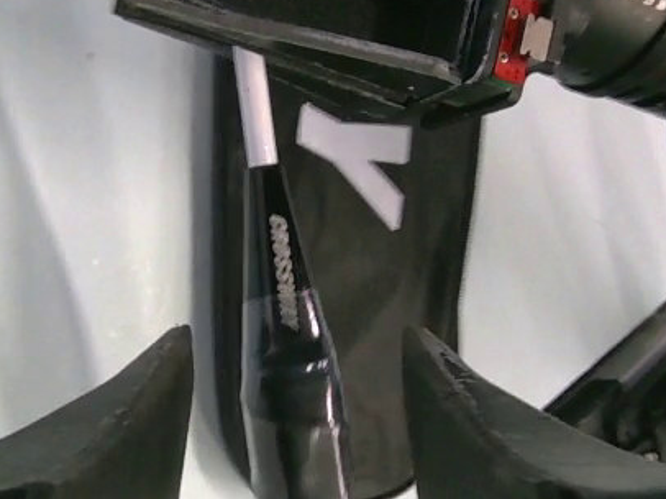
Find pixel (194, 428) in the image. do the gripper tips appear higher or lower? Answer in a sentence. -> The gripper tips are higher in the image.
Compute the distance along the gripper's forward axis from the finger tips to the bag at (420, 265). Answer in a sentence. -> Ignoring sideways offset, the bag at (420, 265) is ahead of the fingertips along the gripper's pointing direction by 9.8 cm.
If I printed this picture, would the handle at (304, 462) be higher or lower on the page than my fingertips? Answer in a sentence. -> The handle at (304, 462) is lower in the picture.
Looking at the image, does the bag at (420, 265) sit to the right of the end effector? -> Yes
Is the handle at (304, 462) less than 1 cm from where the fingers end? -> No
